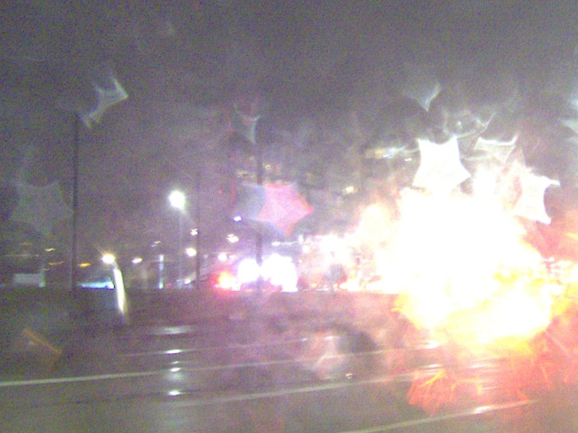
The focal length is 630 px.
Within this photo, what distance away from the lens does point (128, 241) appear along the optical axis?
75.4 m

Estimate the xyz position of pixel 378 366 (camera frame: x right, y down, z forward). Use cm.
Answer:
(134, 214, 914)

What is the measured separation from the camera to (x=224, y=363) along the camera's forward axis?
942 cm

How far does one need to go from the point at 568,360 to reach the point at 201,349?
6.14 metres

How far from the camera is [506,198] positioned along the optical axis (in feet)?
192

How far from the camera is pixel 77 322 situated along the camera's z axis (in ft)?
50.6

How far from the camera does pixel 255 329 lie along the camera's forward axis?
14.2 meters

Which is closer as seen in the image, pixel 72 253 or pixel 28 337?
pixel 28 337

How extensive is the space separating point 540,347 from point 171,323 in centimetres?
854

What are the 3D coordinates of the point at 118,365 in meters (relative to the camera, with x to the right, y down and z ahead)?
(-2.39, 2.05, 9.27)

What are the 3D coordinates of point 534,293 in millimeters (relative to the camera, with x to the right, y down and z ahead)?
(12451, 3751, 30311)

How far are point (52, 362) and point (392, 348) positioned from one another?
534 cm

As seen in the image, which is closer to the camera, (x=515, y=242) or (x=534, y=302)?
(x=534, y=302)

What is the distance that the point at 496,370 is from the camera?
855 centimetres

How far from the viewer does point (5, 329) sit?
46.7 feet

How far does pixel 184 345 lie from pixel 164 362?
184 cm

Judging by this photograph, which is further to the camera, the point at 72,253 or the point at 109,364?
the point at 72,253

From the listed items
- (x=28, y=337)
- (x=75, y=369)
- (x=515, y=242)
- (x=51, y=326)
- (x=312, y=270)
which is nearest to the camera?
(x=75, y=369)

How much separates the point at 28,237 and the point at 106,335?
6478 cm

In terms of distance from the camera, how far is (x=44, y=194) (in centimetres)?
7336

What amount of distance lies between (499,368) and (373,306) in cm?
1120

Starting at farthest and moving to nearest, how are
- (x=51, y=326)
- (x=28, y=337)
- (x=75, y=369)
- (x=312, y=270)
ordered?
(x=312, y=270) > (x=51, y=326) > (x=28, y=337) > (x=75, y=369)

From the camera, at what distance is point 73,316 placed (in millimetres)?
16973
